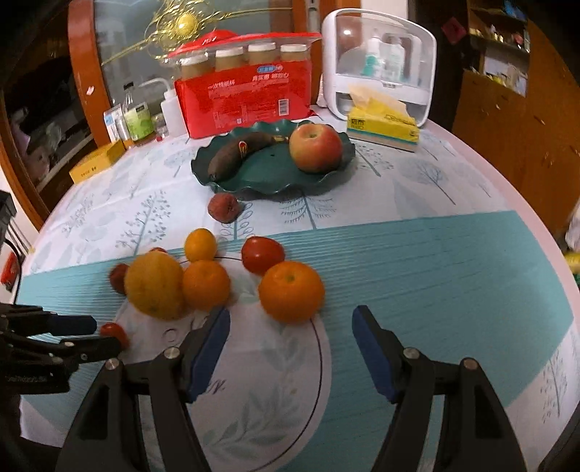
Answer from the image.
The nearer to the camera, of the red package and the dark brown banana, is the dark brown banana.
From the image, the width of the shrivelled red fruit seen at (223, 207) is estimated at 1.4 inches.
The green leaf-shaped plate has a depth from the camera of 11.3 inches.
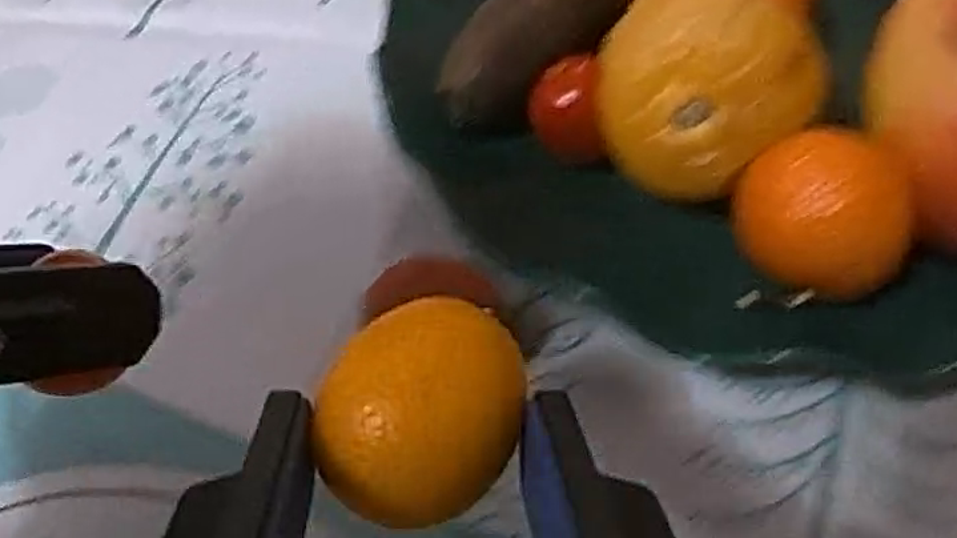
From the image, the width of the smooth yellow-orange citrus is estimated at 1.2 inches.
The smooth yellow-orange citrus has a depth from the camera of 4.2 inches.
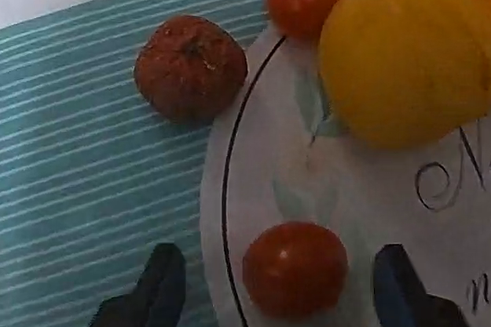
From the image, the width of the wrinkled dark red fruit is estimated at 1.2 inches.
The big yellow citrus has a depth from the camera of 4.5 inches.
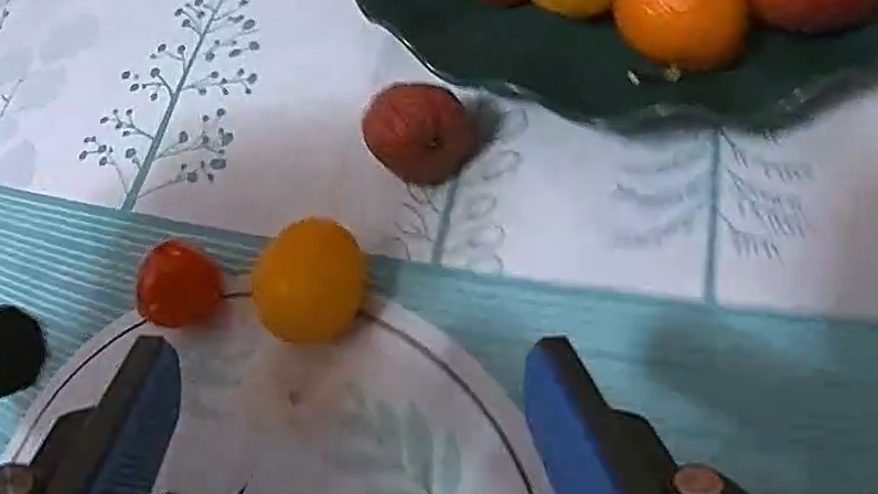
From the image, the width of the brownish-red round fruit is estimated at 1.4 inches.
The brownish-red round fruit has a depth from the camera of 7.7 inches.
